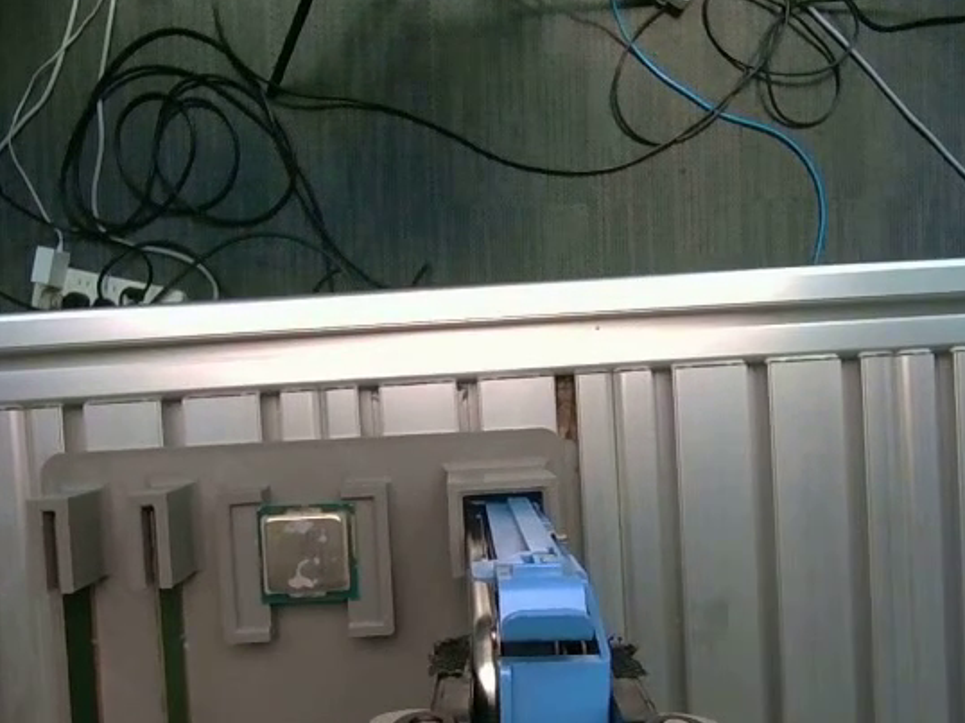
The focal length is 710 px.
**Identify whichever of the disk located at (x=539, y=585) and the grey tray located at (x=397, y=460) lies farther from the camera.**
grey tray

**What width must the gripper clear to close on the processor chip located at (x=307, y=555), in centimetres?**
3.5

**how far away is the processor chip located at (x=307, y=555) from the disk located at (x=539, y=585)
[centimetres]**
15.0

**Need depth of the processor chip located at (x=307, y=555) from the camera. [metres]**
0.268

